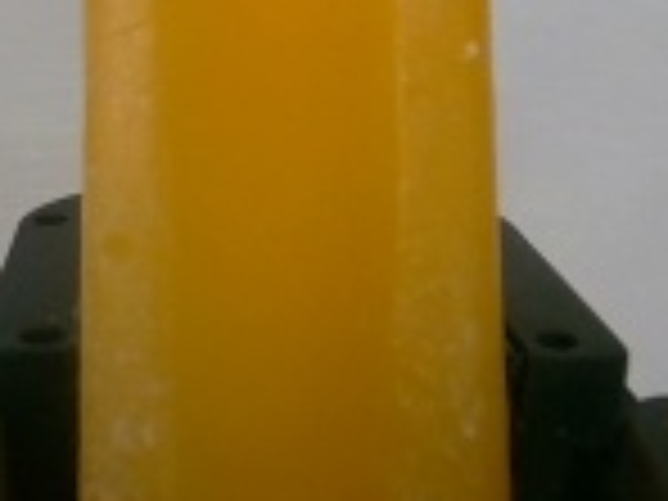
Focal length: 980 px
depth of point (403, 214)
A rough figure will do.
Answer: It's about 0.08 m away.
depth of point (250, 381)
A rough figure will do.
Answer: It's about 0.07 m away.
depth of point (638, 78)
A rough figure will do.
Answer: It's about 0.19 m away.
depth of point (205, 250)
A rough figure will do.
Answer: It's about 0.07 m away.
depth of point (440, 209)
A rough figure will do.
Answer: It's about 0.08 m away.
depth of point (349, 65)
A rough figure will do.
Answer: It's about 0.08 m away.
